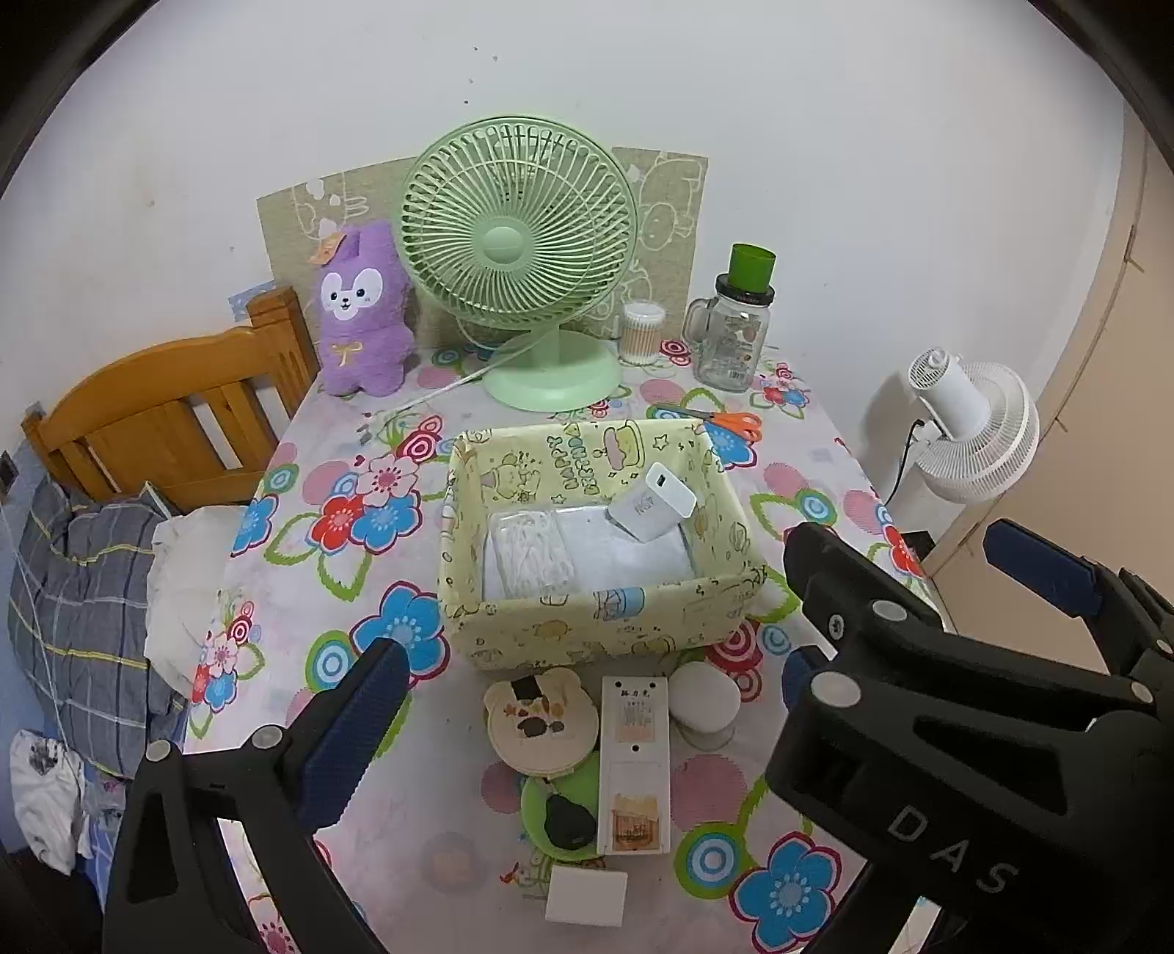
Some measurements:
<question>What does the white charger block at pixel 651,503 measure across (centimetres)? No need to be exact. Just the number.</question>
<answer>6</answer>
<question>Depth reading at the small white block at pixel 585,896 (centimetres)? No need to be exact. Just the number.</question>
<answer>19</answer>
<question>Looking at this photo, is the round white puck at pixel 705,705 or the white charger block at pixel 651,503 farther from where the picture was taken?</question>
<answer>white charger block</answer>
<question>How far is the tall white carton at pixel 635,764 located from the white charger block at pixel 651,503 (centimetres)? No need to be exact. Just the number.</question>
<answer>19</answer>
